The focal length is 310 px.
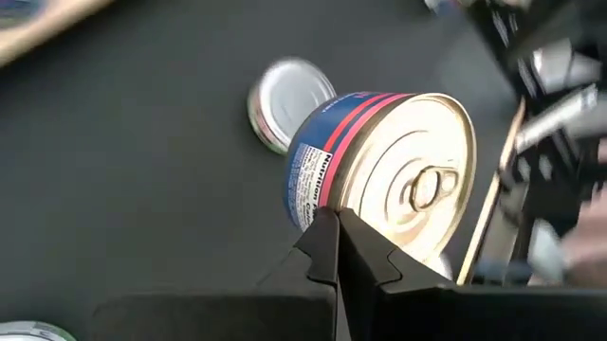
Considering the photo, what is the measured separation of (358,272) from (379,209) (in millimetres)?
51

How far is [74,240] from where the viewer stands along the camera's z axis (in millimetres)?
206

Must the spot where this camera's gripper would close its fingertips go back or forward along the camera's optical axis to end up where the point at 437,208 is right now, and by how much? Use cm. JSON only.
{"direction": "forward", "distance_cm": 2.9}

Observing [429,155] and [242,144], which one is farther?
[242,144]

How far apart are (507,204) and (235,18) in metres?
0.569

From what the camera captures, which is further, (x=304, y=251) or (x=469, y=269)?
(x=469, y=269)

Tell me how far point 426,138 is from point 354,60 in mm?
276

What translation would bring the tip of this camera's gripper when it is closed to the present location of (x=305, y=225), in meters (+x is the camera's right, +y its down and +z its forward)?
(-0.010, 0.002, 0.014)

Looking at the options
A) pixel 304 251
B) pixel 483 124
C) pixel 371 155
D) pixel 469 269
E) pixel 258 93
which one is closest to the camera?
pixel 304 251

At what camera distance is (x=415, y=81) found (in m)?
0.436

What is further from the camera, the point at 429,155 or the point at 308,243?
the point at 429,155

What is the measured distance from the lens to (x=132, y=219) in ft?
0.742

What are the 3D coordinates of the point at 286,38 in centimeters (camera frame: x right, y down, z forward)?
(-2.0, -14.1, 32.0)

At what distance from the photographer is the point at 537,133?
0.582 metres

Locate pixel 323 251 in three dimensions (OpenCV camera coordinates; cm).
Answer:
(0.4, 1.9, 7.3)

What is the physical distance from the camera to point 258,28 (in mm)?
302

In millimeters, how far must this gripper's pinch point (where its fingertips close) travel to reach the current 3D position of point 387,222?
25

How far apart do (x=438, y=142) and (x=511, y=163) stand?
55.3 cm

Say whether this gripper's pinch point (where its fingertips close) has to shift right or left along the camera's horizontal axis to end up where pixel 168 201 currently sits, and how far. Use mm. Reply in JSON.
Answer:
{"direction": "left", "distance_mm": 118}

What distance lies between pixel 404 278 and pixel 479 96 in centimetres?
57.0

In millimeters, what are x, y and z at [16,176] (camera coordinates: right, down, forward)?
(-184, 2, 193)

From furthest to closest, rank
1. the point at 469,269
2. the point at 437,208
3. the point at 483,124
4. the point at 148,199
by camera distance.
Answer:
the point at 483,124, the point at 469,269, the point at 148,199, the point at 437,208

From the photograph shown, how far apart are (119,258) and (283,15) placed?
0.272 meters

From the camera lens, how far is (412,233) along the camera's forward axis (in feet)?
0.432

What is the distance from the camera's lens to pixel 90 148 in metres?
0.216

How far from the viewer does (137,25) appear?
0.793ft

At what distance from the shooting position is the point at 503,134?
0.565 m
